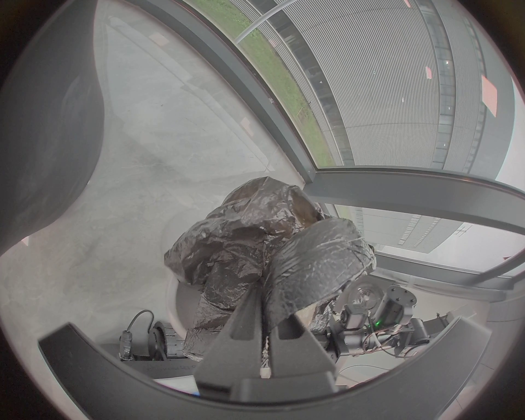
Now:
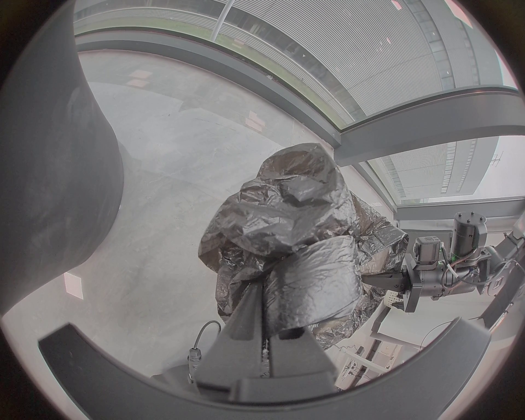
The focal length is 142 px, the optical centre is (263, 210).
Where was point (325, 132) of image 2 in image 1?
[302, 166]
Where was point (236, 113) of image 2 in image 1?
[225, 125]
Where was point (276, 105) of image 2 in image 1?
[266, 128]
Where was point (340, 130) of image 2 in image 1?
[317, 168]
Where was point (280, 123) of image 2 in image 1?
[263, 147]
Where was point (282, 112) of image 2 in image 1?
[269, 136]
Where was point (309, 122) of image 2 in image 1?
[290, 153]
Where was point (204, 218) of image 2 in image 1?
[161, 216]
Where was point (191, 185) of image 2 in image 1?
[159, 182]
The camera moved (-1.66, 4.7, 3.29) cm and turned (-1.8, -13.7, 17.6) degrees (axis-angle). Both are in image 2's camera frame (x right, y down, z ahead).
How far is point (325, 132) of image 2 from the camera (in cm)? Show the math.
Match in image 1: (302, 166)
Lens distortion: too large to triangulate
Depth by eye ~ 51.7 cm
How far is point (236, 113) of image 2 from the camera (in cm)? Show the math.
Match in image 1: (225, 125)
Lens distortion: too large to triangulate
Depth by eye ~ 35.5 cm
